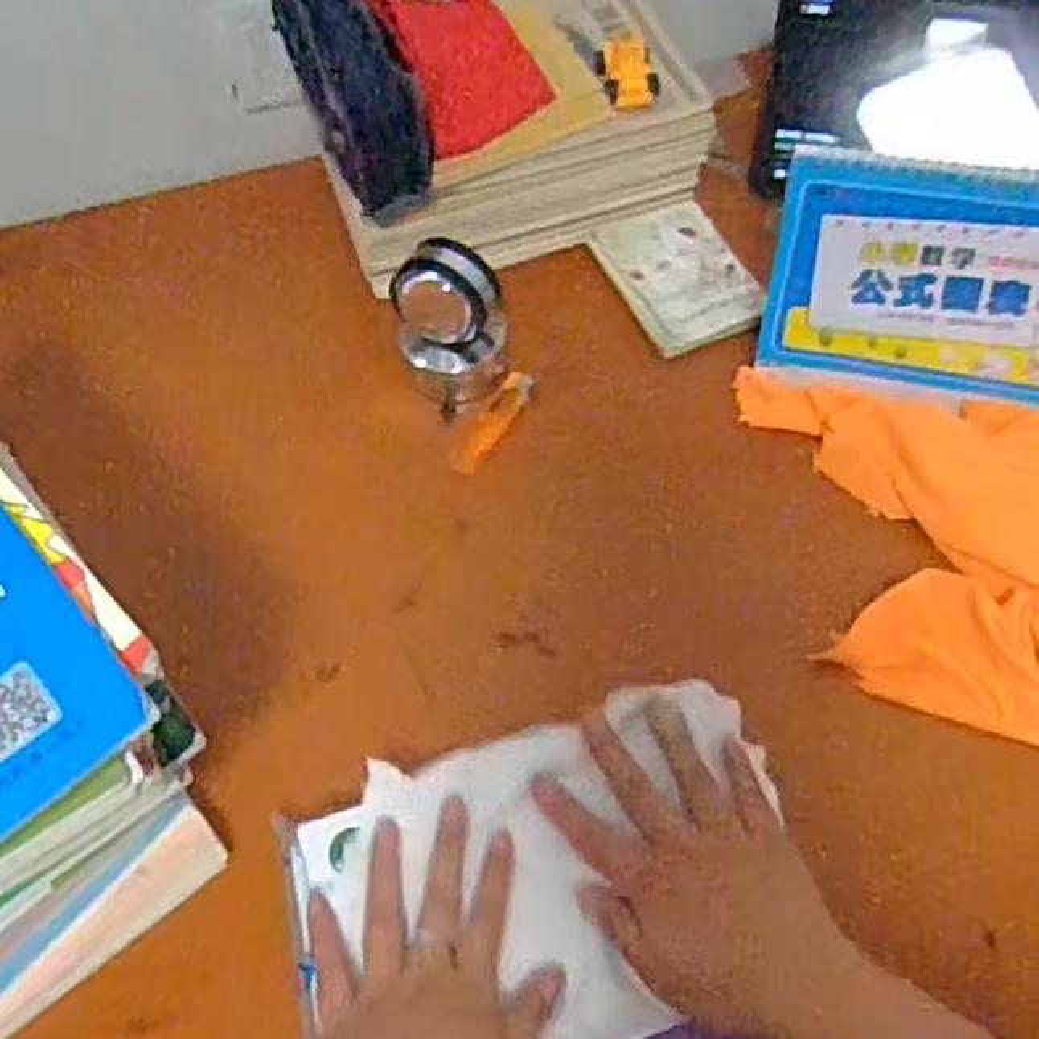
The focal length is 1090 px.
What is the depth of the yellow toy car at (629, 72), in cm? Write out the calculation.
Opposite edges: (616, 37), (638, 109)
Real size ≈ 5.2 cm
Size in the image = √((638 − 616)² + (109 − 37)²) = 75 px
Depth = focal length × real size ÷ size in the image = 1090 × 5.2 ÷ 75 = 75.6 cm
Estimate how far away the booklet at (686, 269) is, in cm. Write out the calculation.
Opposite edges: (635, 215), (720, 340)
Real size ≈ 11.0 cm
Size in the image = √((720 − 635)² + (340 − 215)²) = 151 px
Depth = focal length × real size ÷ size in the image = 1090 × 11.0 ÷ 151 = 79.4 cm
